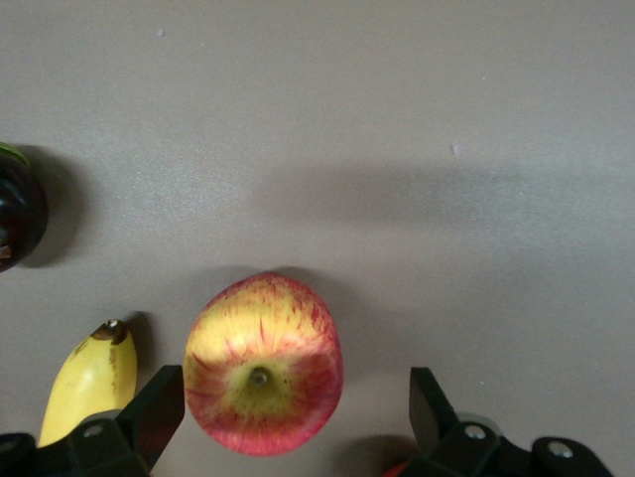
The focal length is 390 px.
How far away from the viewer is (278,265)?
0.210m

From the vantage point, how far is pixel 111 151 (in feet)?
0.651

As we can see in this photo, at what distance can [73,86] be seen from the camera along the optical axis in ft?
0.635

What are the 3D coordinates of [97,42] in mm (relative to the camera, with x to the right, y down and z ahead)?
(-112, -101, 191)

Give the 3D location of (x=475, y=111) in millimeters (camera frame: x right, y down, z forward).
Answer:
(82, -69, 203)

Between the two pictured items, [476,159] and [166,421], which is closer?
[166,421]

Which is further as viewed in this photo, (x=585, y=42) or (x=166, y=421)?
(x=585, y=42)

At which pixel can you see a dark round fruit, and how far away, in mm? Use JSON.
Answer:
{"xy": [15, 214], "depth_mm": 166}

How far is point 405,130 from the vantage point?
20.3 centimetres

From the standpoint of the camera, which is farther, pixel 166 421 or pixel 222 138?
pixel 222 138

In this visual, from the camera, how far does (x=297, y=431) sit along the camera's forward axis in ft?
0.501

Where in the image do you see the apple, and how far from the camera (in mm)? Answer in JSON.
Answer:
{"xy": [263, 364], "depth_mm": 152}

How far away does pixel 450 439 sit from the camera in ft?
0.336

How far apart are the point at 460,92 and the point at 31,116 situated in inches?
8.74

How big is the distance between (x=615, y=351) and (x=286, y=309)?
202 millimetres

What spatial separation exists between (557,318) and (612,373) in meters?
0.050

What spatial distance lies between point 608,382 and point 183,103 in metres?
0.288

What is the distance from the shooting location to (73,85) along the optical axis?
0.635 feet

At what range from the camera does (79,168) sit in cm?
19.9
